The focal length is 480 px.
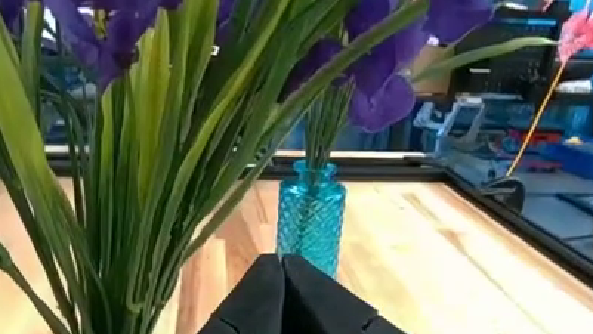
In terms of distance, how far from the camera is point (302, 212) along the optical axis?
39.0 centimetres

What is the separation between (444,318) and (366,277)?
0.282 feet

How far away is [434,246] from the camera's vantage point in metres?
0.578

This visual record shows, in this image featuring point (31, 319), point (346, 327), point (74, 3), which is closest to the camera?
point (346, 327)

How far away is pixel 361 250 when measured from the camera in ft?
1.806

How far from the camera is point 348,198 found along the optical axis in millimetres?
714

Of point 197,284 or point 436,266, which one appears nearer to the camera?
point 197,284

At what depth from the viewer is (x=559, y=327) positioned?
1.436 ft

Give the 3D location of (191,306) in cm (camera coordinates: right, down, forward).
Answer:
(-9.3, 12.4, 41.0)

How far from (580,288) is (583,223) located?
3004 mm

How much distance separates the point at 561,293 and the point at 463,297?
0.105 metres

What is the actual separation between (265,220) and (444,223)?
0.235m

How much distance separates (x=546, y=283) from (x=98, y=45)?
0.533m

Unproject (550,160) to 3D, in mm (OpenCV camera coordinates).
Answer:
(2170, -48, 4404)

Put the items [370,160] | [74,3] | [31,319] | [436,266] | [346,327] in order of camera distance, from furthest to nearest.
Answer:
[370,160] → [436,266] → [31,319] → [74,3] → [346,327]

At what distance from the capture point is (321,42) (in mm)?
104

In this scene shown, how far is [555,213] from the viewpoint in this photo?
3283 millimetres

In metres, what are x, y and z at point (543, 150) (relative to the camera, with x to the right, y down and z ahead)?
(2.071, -0.135, 4.329)

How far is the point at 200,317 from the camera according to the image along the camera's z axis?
1.301ft

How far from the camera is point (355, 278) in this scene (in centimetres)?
48.5

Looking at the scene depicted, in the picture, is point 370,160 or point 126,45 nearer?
point 126,45

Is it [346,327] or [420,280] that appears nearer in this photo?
[346,327]

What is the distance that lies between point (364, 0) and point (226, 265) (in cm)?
41.8
